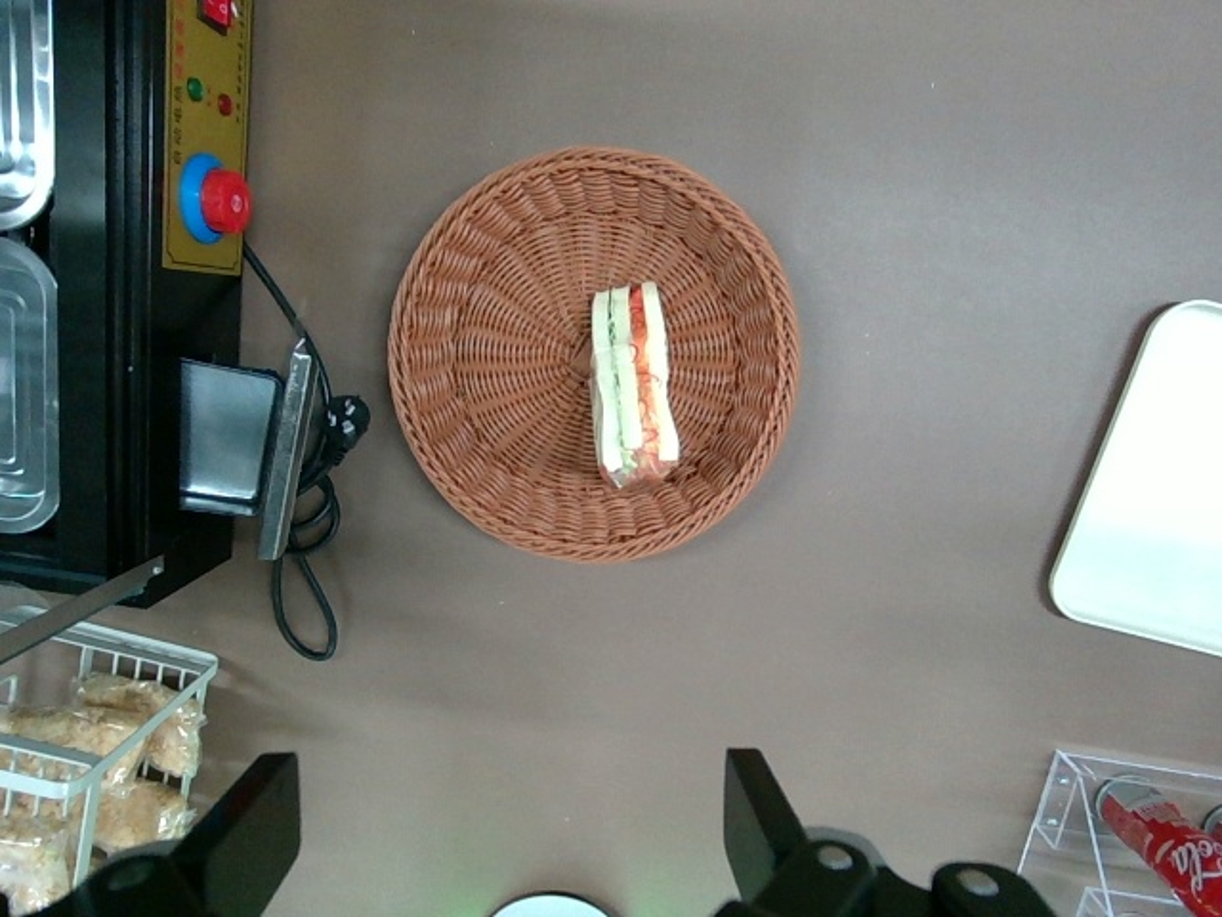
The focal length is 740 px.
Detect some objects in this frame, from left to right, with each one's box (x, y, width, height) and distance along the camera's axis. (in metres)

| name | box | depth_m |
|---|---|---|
| clear plastic container | [0, 239, 59, 294] | 0.458 |
| bagged bread | [0, 707, 147, 80] | 0.584 |
| white wire basket | [0, 604, 218, 281] | 0.546 |
| black machine | [0, 0, 250, 606] | 0.435 |
| bagged bread | [78, 672, 126, 106] | 0.605 |
| bagged bread | [94, 779, 101, 75] | 0.601 |
| round wicker basket | [390, 147, 410, 415] | 0.560 |
| wrapped sandwich | [590, 283, 90, 204] | 0.469 |
| clear plastic bin | [1018, 751, 204, 166] | 0.655 |
| white tray | [1050, 300, 172, 355] | 0.594 |
| red soda can | [1096, 778, 126, 139] | 0.599 |

